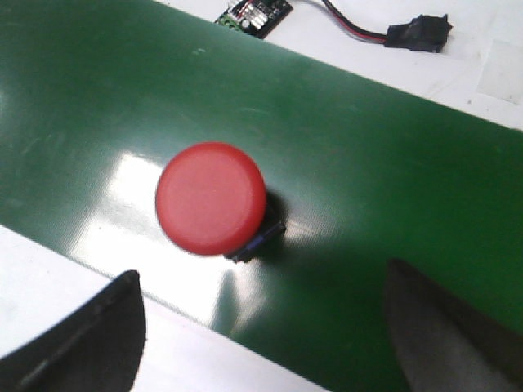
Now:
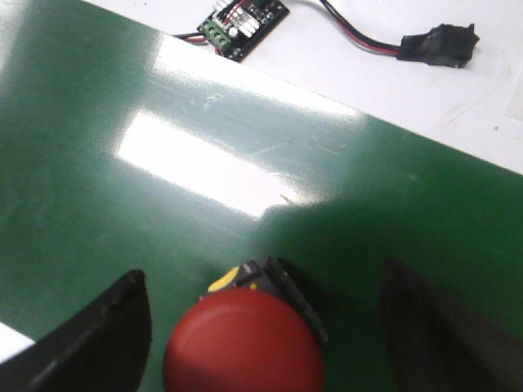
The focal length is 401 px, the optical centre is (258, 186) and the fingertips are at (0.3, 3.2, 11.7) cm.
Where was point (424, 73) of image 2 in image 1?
[407, 57]
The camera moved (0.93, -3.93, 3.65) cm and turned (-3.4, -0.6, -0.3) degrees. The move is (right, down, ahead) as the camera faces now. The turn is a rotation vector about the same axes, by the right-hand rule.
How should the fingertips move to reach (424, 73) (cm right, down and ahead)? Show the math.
Same point in image 1: (407, 57)
Lens distortion: small
Corrected for the turn = (407, 57) rotated by (3.4, 0.6, 0.3) degrees = (416, 30)
Shift in y = 30 - 73 = -43 px
Pixels from centre = 30 - 186 = -156 px
Depth = (focal length · move down - pixels from centre · move ahead) / shift = (401 · (-3.93) - (-156) · 3.65) / (-43) = (-1575.93 - (-569.4)) / (-43) = -1006.53 / (-43) = 23.4 cm
Right of the camera = (x - centre x) · depth / focal length = (424 - 258) · 23.4 / 401 = 9.7 cm
Down from the camera = (y - centre y) · depth / focal length = (73 - 186) · 23.4 / 401 = -6.6 cm
From the fingertips = (right, down, depth) - fingertips = (9.7, -6.6, 23.4) - (0.3, 3.2, 11.7) = (9.4, -9.8, 11.7) cm
Between the fingers? no
